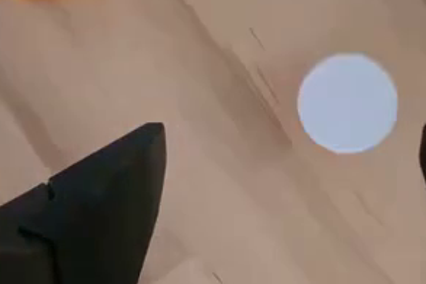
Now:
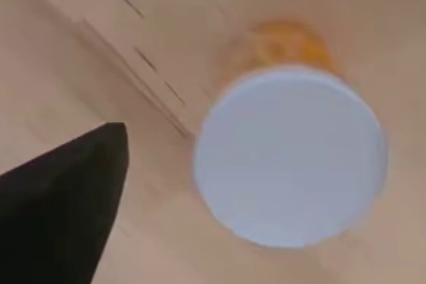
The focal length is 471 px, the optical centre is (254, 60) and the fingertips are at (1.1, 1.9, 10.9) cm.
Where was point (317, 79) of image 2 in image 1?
[364, 60]
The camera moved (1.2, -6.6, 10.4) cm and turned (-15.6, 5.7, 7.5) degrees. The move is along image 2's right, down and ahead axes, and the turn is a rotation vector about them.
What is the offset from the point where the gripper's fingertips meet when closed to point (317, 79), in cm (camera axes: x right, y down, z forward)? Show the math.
Same point in image 1: (364, 60)
Lens distortion: small
Without the rotation = (364, 60) rotated by (15.6, -5.7, -7.5) degrees = (309, -82)
Parallax in y = -82 - 79 = -161 px
Pixels from centre = -82 - 60 = -142 px
Depth = (focal length * move down - pixels from centre * move ahead) / parallax = (471 * (-6.6) - (-142) * 10.4) / (-161) = (-3108.6 - (-1476.8)) / (-161) = -1631.8 / (-161) = 10.1 cm
Right of the camera = (x - centre x) * depth / focal length = (317 - 254) * 10.1 / 471 = 1.4 cm
Down from the camera = (y - centre y) * depth / focal length = (79 - 60) * 10.1 / 471 = 0.4 cm
From the fingertips = (right, down, depth) - fingertips = (1.4, 0.4, 10.1) - (1.1, 1.9, 10.9) = (0.3, -1.5, -0.8) cm
Between the fingers? maybe
